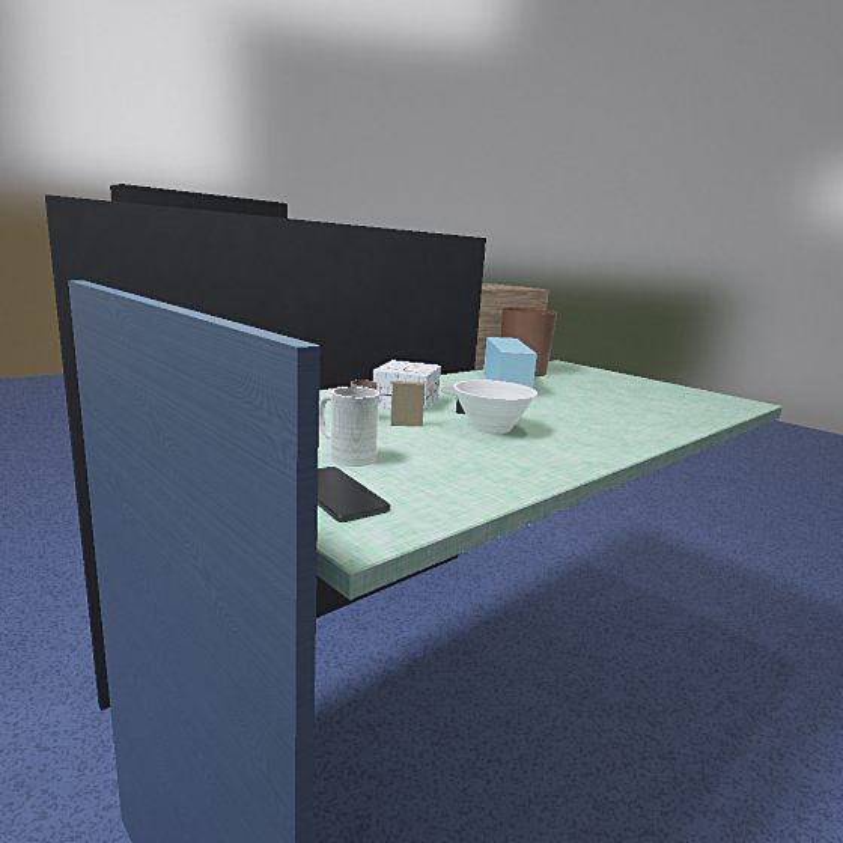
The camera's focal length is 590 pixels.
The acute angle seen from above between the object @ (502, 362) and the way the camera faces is 3 deg.
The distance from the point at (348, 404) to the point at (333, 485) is 12.1 centimeters.
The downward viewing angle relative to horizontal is 16 deg.
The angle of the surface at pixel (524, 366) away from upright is 0 deg.
